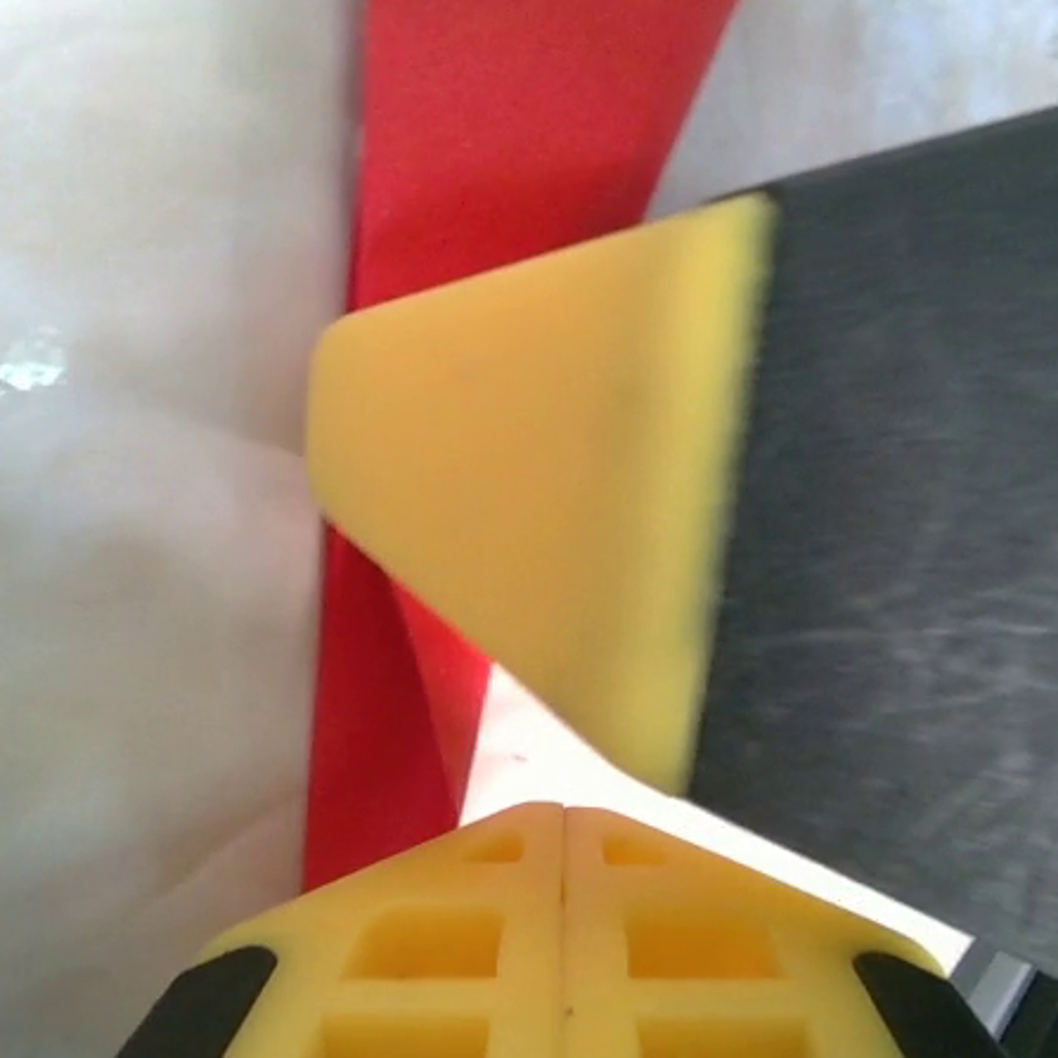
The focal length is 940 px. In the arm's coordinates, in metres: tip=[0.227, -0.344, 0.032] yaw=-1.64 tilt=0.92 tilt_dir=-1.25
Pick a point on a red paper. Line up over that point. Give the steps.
Red paper: at (533, 65)
Going straight down, the gripper lands at: (446, 801)
Offset right in the picture ≈ 0.011 m
Offset up in the picture ≈ 0.081 m
Picture right, in the arm's axes = (cos(yaw), sin(yaw)) = (cos(-1.64), sin(-1.64)) = (-0.069, -0.998)
Picture up, in the arm's axes = (-sin(yaw), cos(yaw)) = (0.998, -0.069)
Move = offset right × picture right + offset up × picture up = 0.011 × (-0.069, -0.998) + 0.081 × (0.998, -0.069) = (0.080, -0.017) m
Target = tip + move = (0.227, -0.344) + (0.080, -0.017) = (0.307, -0.361) m
Length of the move = √(0.080² + (-0.017)²) = 0.082 m
Already lined up (within 0.02 m)? 0.082 ≥ 0.02, so no
